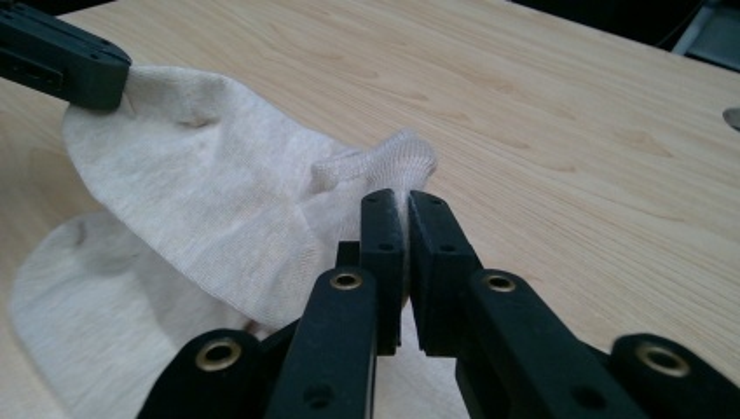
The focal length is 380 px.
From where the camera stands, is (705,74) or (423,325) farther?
(705,74)

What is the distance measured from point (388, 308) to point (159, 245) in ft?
0.317

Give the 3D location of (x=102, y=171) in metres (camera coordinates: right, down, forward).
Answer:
(-0.108, -0.015, 0.152)

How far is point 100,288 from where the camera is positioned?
176 millimetres

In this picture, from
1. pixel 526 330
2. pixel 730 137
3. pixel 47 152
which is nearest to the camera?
pixel 526 330

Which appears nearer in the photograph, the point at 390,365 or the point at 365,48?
the point at 390,365

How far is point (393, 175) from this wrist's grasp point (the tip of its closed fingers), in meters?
0.017

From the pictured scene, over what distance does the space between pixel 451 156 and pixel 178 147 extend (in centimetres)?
16.1

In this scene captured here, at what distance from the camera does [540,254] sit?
19.9 centimetres

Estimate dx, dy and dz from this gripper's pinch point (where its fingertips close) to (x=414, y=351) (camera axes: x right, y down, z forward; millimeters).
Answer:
(10, 54, 50)

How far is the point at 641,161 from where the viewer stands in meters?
0.254

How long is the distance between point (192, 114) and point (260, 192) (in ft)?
0.196

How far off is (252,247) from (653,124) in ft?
1.016

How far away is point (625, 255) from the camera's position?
200 mm

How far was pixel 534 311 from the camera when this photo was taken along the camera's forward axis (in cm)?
6.3

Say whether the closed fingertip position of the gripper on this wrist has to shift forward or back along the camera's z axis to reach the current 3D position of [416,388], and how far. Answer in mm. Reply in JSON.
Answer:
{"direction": "forward", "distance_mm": 40}

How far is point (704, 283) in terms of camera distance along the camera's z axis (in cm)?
19.1

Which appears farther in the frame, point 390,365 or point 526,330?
point 390,365

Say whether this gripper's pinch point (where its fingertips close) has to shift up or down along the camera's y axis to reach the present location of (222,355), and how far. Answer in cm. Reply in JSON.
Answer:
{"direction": "down", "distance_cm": 1.6}

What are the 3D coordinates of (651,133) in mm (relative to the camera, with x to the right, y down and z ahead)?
(207, -56, 276)

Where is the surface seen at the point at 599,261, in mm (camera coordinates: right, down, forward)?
(120, 27, 197)

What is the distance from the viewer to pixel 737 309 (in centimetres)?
18.1

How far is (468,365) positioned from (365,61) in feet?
0.990

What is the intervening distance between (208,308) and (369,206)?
0.109 m

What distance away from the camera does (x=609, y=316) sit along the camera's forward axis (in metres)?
0.176

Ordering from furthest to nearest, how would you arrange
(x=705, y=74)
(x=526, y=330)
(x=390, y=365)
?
1. (x=705, y=74)
2. (x=390, y=365)
3. (x=526, y=330)

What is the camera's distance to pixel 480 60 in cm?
33.9
